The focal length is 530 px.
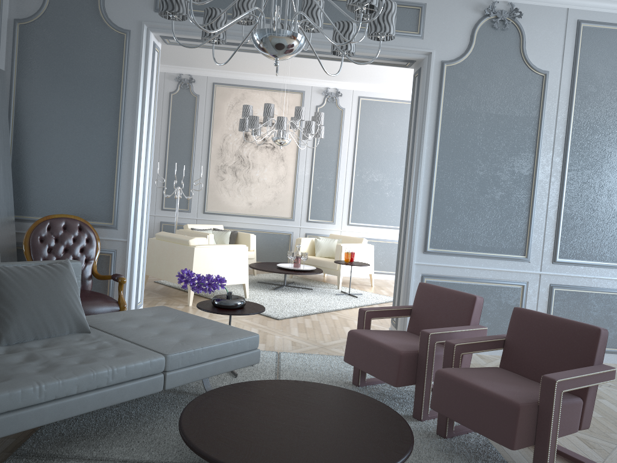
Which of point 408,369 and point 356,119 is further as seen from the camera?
point 356,119

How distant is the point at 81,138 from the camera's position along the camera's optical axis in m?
3.88

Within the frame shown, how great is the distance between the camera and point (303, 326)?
452 centimetres

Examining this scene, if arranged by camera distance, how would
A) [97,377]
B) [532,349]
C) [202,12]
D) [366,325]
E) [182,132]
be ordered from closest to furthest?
1. [97,377]
2. [532,349]
3. [366,325]
4. [202,12]
5. [182,132]

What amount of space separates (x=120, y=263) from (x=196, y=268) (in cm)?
111

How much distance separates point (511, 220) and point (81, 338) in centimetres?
310

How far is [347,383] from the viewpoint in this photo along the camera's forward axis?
3166mm

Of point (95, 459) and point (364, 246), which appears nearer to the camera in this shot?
point (95, 459)

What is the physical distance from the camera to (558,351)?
244 centimetres

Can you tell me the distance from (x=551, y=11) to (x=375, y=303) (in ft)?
10.6

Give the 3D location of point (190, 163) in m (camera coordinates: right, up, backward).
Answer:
(-1.66, 0.83, -7.52)

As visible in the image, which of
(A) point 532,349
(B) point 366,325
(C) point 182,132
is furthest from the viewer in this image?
(C) point 182,132

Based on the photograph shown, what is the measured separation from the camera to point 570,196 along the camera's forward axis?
4.07 meters

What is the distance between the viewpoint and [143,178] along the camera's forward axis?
397cm

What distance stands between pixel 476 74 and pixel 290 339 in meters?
2.43

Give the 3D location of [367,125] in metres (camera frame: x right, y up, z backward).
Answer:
(0.84, 1.37, -7.61)

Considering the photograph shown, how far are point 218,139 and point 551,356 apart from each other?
231 inches

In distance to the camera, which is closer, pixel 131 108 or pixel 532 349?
pixel 532 349

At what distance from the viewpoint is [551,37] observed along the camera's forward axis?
13.1 ft

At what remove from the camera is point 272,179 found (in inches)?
299

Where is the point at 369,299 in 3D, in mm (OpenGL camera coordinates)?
(680, -864, -5942)

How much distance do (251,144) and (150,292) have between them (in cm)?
291

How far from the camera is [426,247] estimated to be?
158 inches
